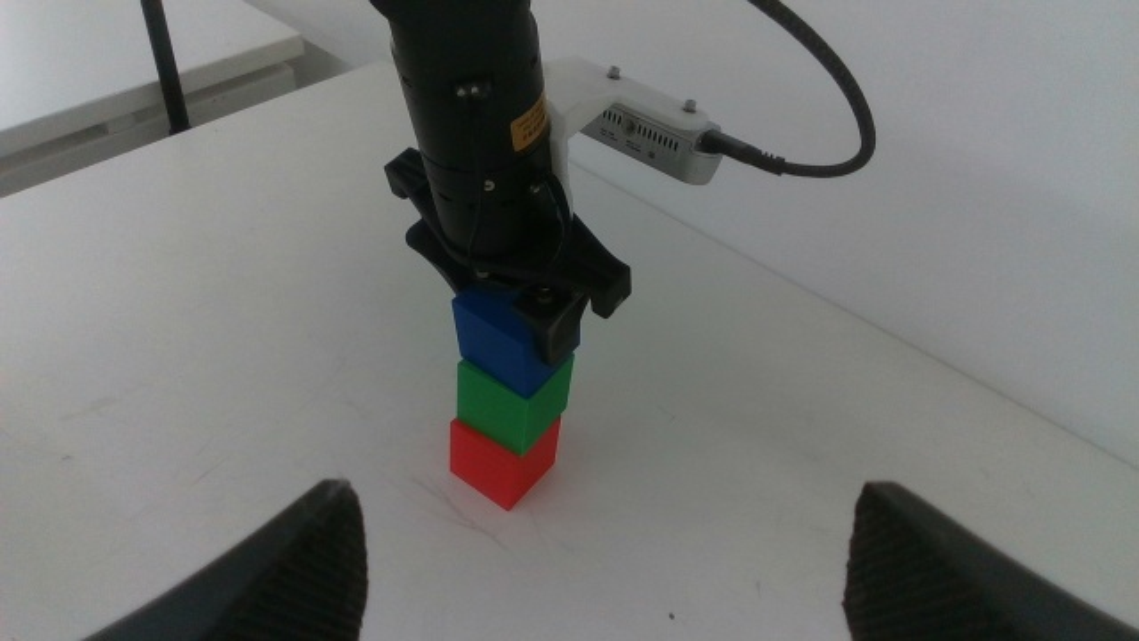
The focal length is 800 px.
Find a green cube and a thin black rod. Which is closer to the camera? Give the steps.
Green cube: at (511, 417), depth ≈ 44.8 cm
Thin black rod: at (155, 27), depth ≈ 77.8 cm
Compare the depths: 44.8 < 77.8
Answer: green cube
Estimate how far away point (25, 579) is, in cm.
43.9
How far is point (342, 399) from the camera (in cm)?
55.6
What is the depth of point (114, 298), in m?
0.60
